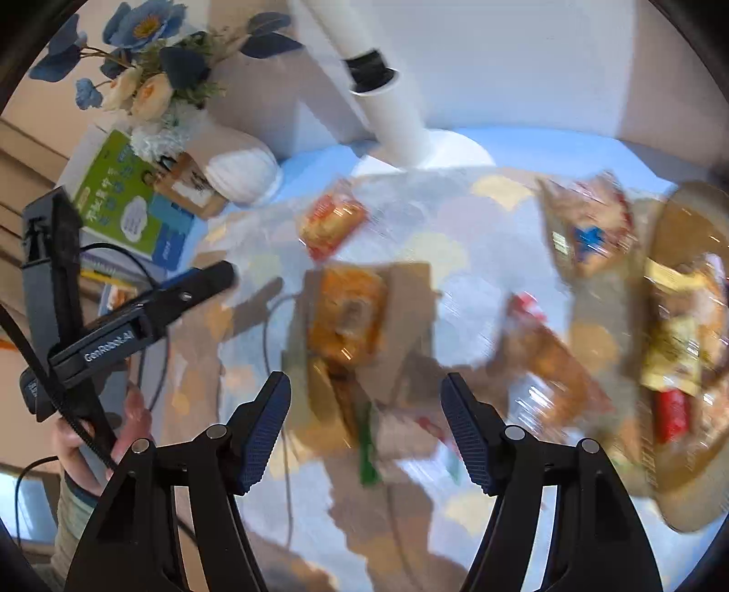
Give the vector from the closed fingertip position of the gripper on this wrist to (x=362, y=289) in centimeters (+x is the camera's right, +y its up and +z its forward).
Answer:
(-0.2, 4.7, 8.1)

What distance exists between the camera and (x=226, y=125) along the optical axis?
305mm

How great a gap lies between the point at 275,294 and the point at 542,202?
10.85 inches

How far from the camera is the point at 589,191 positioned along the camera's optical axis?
144 mm

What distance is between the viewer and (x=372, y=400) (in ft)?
0.714

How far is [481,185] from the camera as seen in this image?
0.700ft

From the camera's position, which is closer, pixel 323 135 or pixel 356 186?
pixel 356 186

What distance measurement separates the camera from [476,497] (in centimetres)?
16.0

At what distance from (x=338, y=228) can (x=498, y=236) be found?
13.4cm

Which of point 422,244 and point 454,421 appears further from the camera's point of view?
point 422,244

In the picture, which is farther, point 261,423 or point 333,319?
point 333,319

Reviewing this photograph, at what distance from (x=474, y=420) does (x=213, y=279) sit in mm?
157

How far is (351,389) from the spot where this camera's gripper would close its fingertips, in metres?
0.098

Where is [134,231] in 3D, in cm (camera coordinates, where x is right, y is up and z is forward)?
(-38.8, 12.3, 34.6)

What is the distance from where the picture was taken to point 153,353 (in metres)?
0.388

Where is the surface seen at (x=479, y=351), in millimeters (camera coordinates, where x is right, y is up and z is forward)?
(86, -36, 193)

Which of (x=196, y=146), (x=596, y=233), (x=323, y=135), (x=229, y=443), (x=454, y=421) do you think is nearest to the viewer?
(x=229, y=443)

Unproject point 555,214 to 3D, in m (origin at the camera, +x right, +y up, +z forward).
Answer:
(0.147, 0.068, 0.169)

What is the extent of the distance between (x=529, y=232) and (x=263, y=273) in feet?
0.899

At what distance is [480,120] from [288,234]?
0.259 m

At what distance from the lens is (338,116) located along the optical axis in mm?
288

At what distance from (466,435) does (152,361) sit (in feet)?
1.669

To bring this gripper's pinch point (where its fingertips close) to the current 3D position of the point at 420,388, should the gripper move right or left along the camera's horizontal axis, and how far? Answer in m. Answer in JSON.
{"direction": "right", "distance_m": 0.043}

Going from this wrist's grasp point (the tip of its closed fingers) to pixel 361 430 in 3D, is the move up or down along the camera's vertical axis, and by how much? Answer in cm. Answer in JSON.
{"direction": "down", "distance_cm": 5.8}

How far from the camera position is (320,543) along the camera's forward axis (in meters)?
0.191

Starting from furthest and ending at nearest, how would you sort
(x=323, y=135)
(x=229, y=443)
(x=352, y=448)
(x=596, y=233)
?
1. (x=323, y=135)
2. (x=352, y=448)
3. (x=596, y=233)
4. (x=229, y=443)

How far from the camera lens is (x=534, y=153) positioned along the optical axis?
0.726ft
